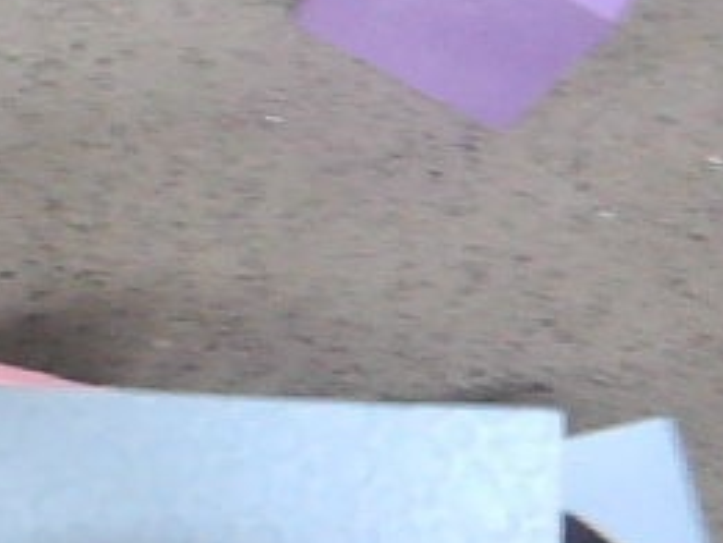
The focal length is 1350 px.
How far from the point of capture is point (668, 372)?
34.0cm

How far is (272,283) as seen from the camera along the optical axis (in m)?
0.316

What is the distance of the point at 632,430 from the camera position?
10.46 inches

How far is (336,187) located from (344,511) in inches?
8.98

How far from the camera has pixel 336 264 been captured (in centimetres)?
32.2

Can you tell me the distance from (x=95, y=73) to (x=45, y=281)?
53mm

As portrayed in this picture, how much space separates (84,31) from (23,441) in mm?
235

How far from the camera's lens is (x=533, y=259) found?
1.109 feet

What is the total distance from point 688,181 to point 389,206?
0.079 m

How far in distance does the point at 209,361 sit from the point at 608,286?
0.101 meters

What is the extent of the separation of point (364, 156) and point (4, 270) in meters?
0.092

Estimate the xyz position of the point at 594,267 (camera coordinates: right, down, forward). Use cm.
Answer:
(5.5, -0.1, 34.2)

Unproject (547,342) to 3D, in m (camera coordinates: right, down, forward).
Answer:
(0.043, 0.017, 0.332)

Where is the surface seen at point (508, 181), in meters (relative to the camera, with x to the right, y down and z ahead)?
(0.035, -0.022, 0.342)

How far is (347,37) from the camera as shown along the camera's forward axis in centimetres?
33.3

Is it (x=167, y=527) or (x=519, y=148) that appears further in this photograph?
(x=519, y=148)

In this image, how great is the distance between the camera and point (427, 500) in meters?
0.104

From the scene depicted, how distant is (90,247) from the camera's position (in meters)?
0.305

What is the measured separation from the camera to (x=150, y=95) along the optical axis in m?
0.320
